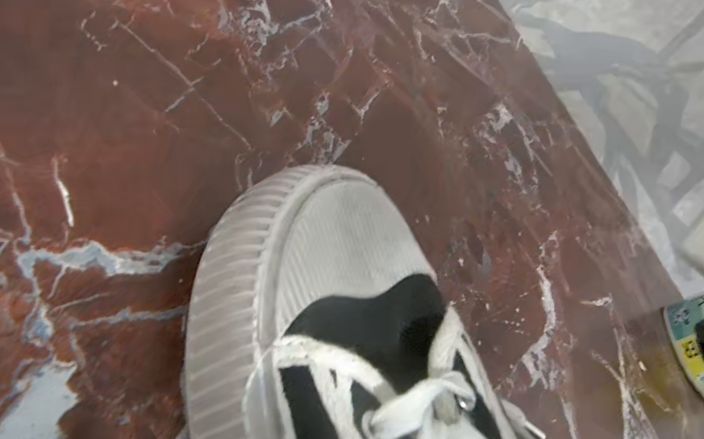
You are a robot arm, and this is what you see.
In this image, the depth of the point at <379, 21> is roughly 35.2 cm.
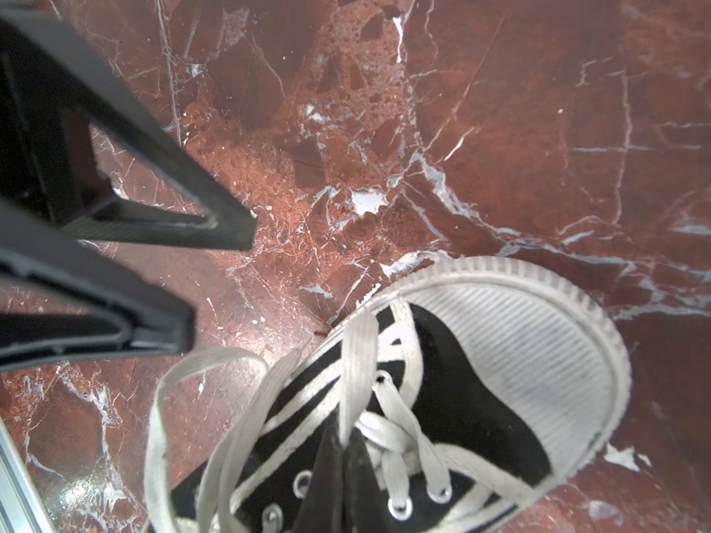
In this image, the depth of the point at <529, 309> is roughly 11.0 cm.
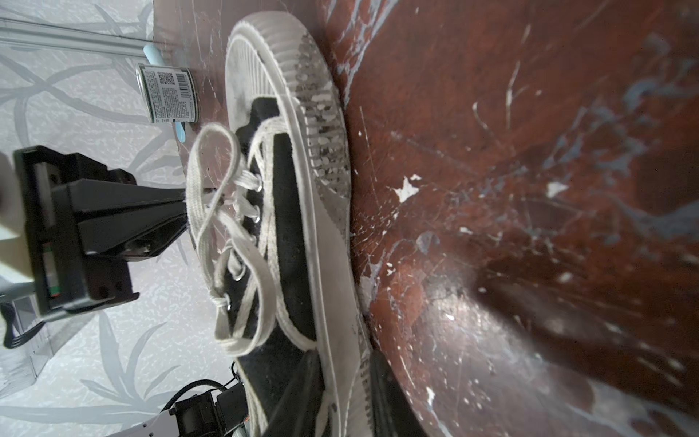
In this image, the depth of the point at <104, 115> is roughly 61.0 cm.
